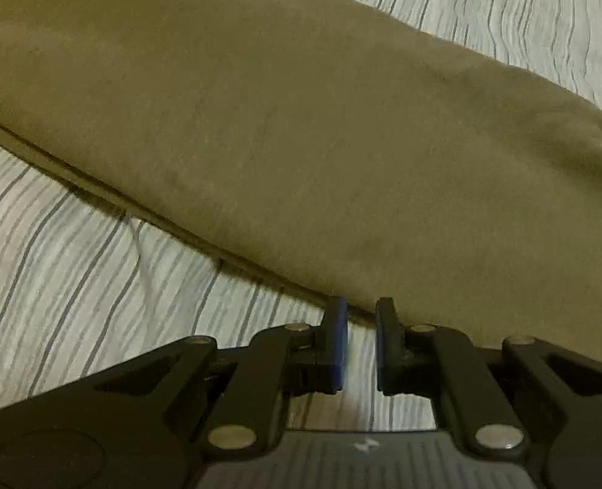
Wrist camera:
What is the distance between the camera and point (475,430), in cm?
6 cm
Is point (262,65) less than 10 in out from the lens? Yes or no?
yes
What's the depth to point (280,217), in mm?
195 mm
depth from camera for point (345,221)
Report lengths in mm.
203 mm
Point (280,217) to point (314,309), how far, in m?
0.04 m
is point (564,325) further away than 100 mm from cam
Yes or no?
yes
